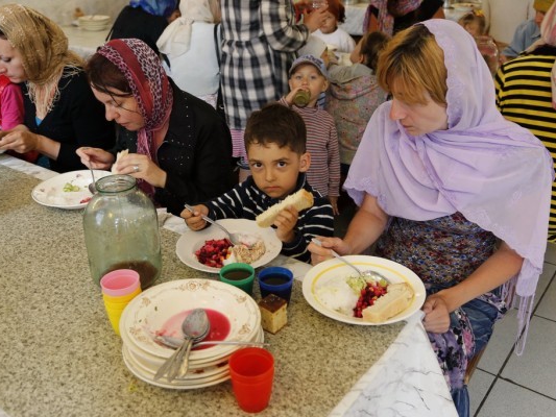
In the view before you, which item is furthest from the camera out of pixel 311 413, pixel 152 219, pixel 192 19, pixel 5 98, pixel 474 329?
pixel 192 19

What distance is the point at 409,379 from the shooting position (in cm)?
115

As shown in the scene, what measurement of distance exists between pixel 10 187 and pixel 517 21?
457cm

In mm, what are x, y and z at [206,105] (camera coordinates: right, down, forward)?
(-296, -422, 2141)

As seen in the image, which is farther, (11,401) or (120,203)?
(120,203)

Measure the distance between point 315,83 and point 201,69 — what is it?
860 millimetres

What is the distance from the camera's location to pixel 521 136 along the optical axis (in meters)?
1.58

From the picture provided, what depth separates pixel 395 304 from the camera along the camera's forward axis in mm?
1186

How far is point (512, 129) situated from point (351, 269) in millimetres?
680

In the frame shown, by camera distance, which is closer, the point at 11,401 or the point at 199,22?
the point at 11,401

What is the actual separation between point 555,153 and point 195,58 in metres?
2.23

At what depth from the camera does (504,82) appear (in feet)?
7.30

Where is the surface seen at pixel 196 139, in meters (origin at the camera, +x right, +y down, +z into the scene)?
(-0.32, -0.27, 2.06)

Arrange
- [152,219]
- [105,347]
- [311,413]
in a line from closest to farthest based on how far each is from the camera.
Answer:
[311,413] < [105,347] < [152,219]

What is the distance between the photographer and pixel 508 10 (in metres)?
4.79

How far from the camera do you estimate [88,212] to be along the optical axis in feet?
4.22

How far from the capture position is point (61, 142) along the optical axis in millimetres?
2510

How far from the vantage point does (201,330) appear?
104 cm

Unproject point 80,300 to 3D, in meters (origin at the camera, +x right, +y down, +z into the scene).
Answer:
(-0.49, 0.23, 1.28)

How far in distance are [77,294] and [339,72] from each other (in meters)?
2.36

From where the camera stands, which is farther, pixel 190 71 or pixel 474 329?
pixel 190 71

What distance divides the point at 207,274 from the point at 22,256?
54 cm

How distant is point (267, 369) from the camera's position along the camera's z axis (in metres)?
0.93
